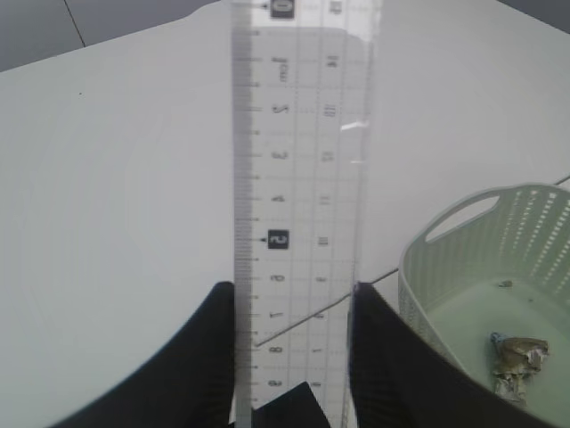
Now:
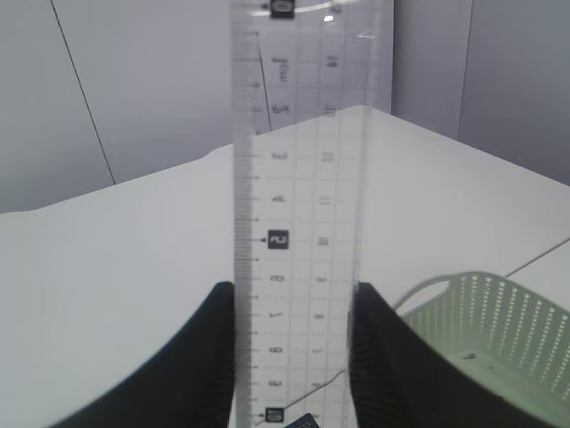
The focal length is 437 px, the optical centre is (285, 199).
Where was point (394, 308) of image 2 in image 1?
[426, 231]
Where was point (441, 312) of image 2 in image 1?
[481, 233]
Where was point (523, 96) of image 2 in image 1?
out of view
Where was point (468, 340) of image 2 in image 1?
[507, 264]
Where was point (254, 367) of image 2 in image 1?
moved
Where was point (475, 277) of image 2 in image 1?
[534, 192]
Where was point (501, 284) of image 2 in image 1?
[569, 203]
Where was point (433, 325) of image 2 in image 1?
[468, 248]
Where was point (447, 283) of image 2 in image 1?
[497, 198]
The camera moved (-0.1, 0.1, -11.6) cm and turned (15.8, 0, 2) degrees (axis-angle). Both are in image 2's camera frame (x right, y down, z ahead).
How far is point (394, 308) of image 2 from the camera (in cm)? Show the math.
Match in image 1: (426, 231)
Lens distortion: small
Without the rotation = (426, 231) rotated by (-15.8, 0, -2) degrees = (438, 352)
Disparity in x = 438 − 394 = 44 px
Pixels from centre = 438 − 285 = 153 px
Depth = (focal length × move right − pixels from centre × move ahead) ÷ disparity = (437 × (-0.1) − 153 × (-11.6)) ÷ 44 = (-43.7 − (-1774.8)) ÷ 44 = 1731.1 ÷ 44 = 39.3 cm
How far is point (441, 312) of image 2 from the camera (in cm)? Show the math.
Match in image 1: (481, 233)
Lens distortion: small
Without the rotation = (481, 233) rotated by (-15.8, 0, -2) degrees = (496, 353)
Disparity in x = 496 − 441 = 55 px
Pixels from centre = 496 − 285 = 211 px
Depth = (focal length × move right − pixels from centre × move ahead) ÷ disparity = (437 × (-0.1) − 211 × (-11.6)) ÷ 55 = (-43.7 − (-2447.6)) ÷ 55 = 2403.9 ÷ 55 = 43.7 cm
